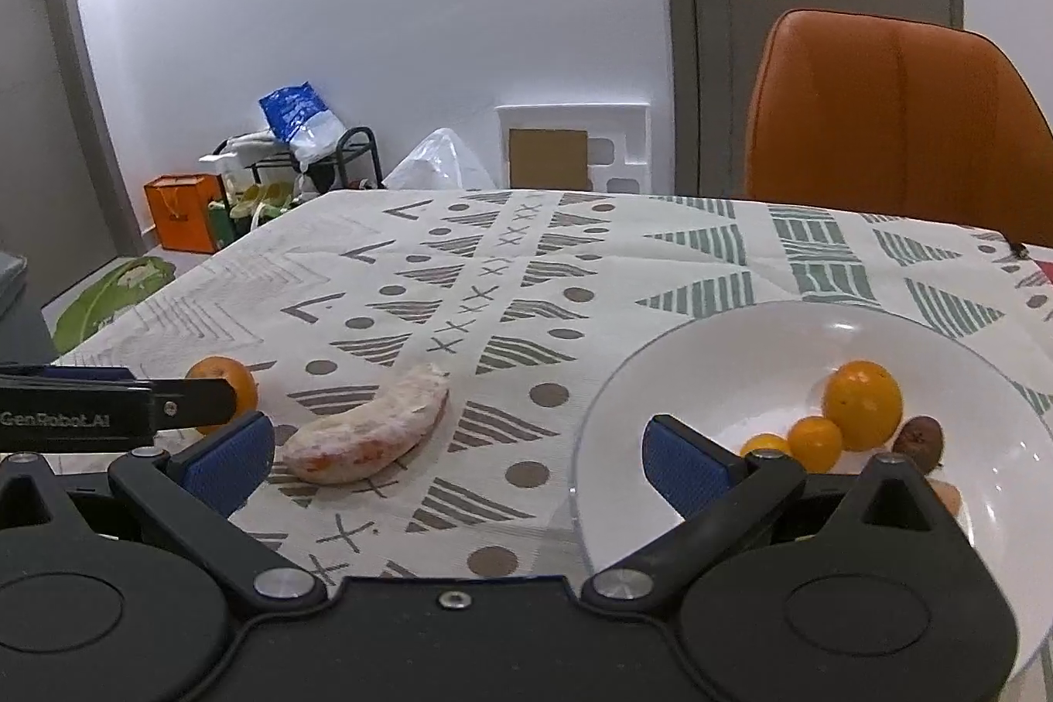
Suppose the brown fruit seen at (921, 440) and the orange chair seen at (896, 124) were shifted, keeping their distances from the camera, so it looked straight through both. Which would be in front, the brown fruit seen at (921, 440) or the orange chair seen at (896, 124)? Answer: the brown fruit
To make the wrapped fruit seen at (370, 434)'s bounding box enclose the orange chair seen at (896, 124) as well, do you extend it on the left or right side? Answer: right
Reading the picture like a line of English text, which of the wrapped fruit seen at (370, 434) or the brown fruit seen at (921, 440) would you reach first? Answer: the wrapped fruit
